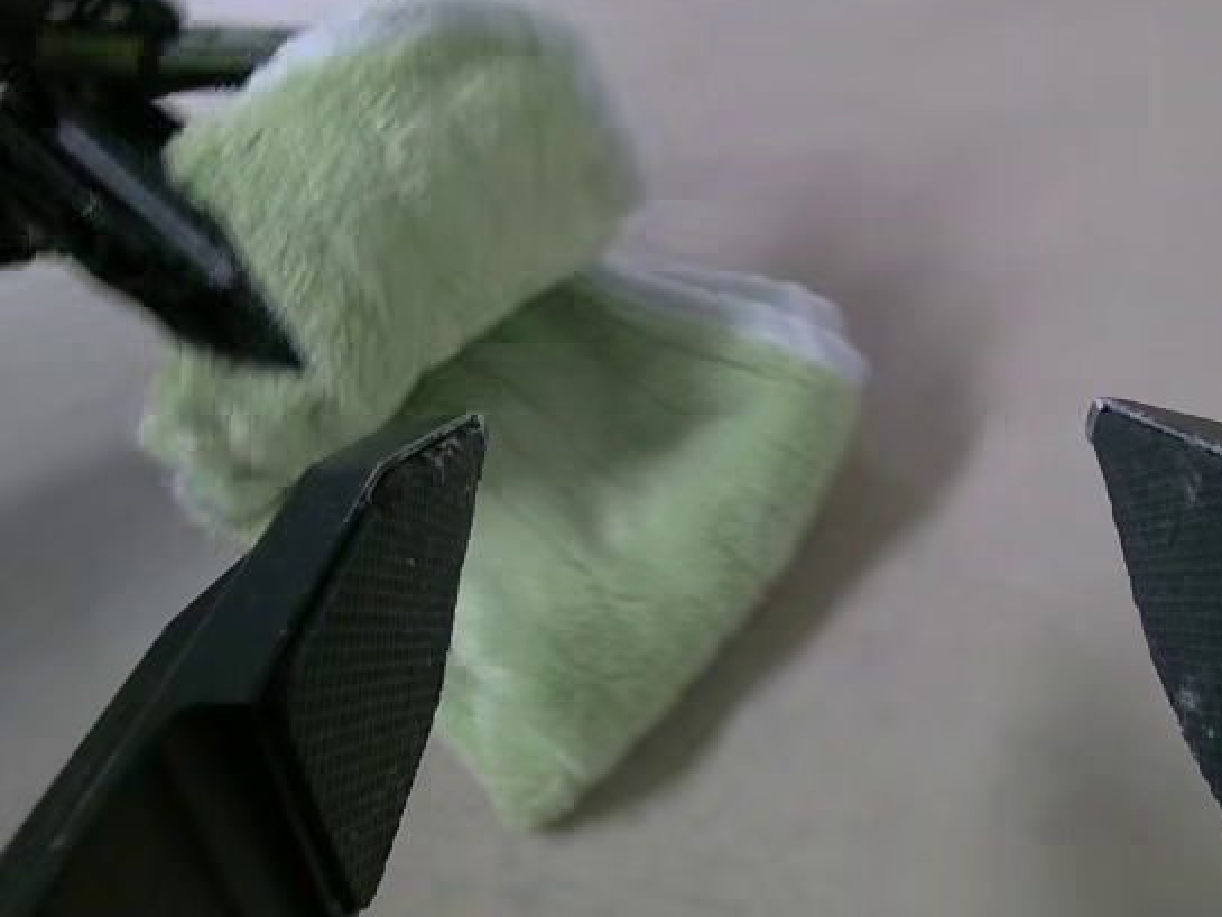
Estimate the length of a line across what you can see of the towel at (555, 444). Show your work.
True size ≈ 12.2 cm
Edge pixels: (220, 111), (737, 625)
Apparent size = √((737 − 220)² + (625 − 111)²) = 729 px
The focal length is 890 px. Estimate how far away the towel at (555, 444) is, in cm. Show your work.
Distance from the camera = focal length × true size ÷ apparent size = 890 × 12.2 ÷ 729 = 14.9 cm
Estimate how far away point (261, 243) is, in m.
0.131
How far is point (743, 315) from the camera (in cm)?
19.1
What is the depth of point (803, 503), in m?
0.171
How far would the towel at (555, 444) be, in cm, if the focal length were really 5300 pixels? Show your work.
Distance from the camera = focal length × true size ÷ apparent size = 5300 × 12.2 ÷ 729 = 88.7 cm
